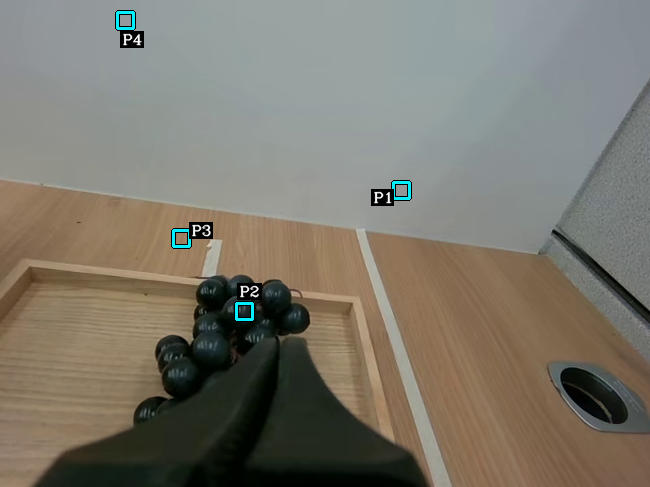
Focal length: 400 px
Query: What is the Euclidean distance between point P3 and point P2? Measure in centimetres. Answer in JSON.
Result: {"answer_cm": 18.1}
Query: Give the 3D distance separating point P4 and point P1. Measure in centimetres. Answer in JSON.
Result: {"answer_cm": 31.6}
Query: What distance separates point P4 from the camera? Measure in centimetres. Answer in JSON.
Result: {"answer_cm": 33.4}
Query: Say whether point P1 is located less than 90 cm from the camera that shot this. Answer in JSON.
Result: {"answer": true}
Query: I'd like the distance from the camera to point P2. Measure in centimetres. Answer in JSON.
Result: {"answer_cm": 24.3}
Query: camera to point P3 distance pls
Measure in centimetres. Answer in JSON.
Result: {"answer_cm": 39.1}
